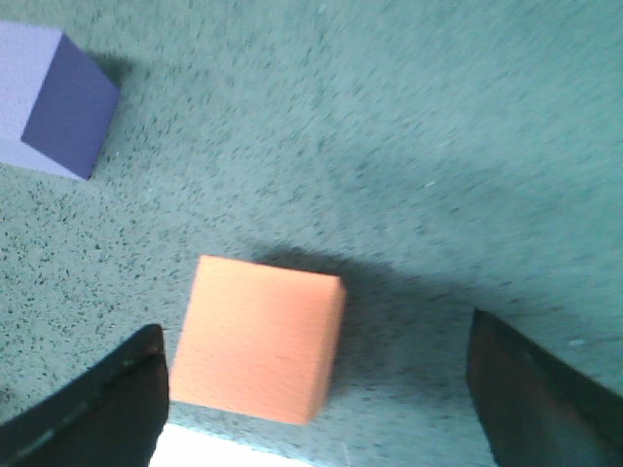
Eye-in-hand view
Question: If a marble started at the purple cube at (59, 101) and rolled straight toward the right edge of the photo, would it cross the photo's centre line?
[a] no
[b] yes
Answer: [b]

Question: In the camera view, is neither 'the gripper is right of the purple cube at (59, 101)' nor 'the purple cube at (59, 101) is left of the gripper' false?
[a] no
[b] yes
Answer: [b]

